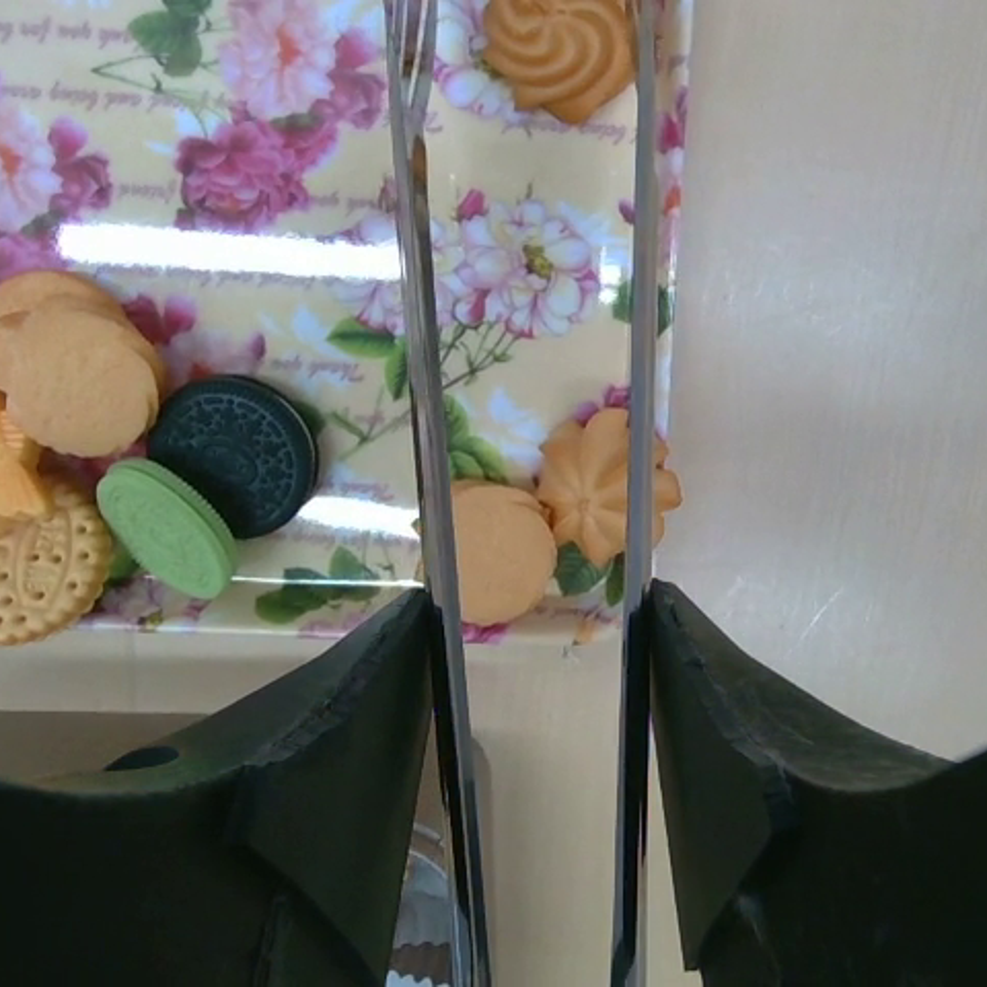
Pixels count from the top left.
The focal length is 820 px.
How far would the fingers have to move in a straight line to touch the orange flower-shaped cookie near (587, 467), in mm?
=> 76mm.
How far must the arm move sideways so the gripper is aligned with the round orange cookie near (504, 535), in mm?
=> Left 12mm.
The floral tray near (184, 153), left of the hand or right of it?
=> Left.
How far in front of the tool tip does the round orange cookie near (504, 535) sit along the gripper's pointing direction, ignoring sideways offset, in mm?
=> 56mm.
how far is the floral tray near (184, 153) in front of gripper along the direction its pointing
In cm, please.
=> 12.7cm.
